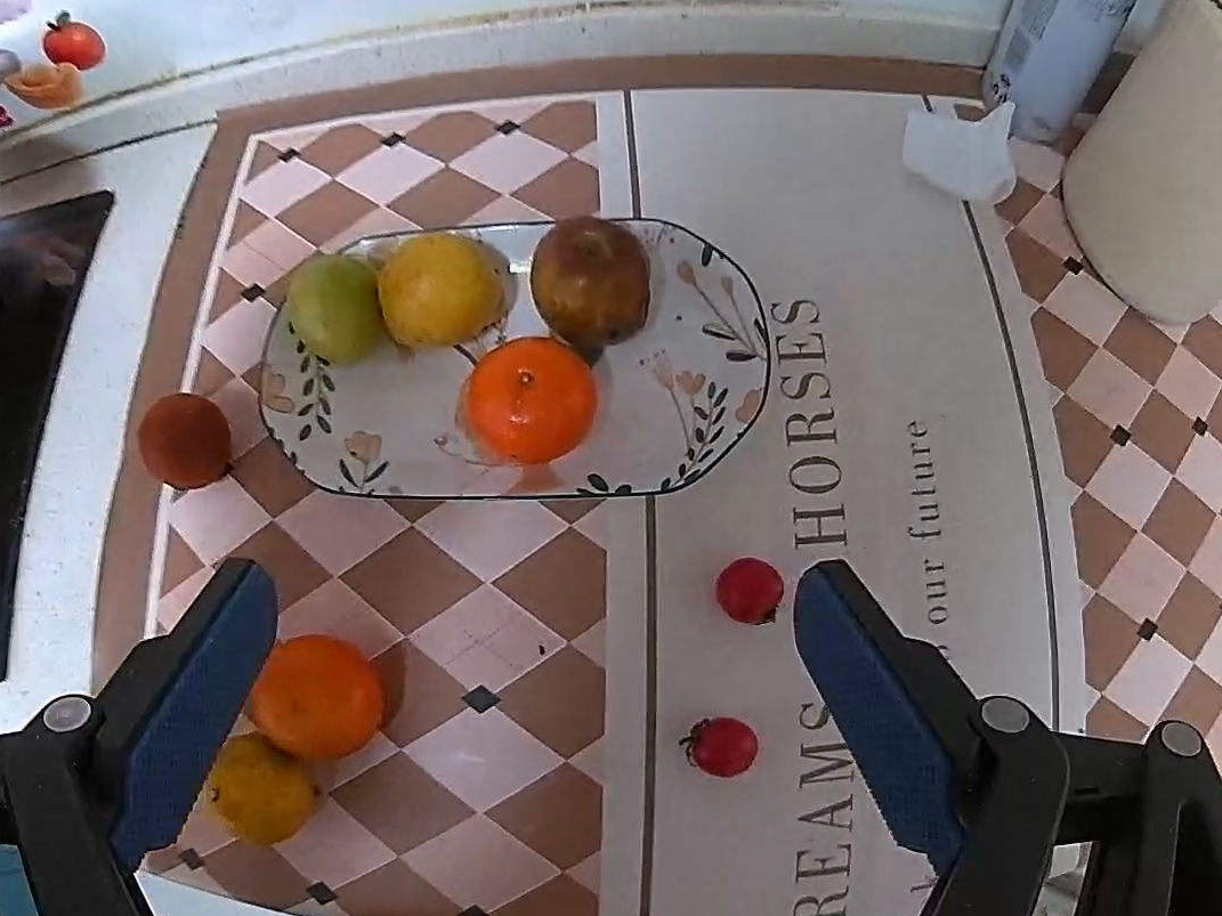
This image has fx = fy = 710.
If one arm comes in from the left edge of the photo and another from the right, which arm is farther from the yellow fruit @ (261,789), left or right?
right
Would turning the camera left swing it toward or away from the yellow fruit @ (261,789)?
toward
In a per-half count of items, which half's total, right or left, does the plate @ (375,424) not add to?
right
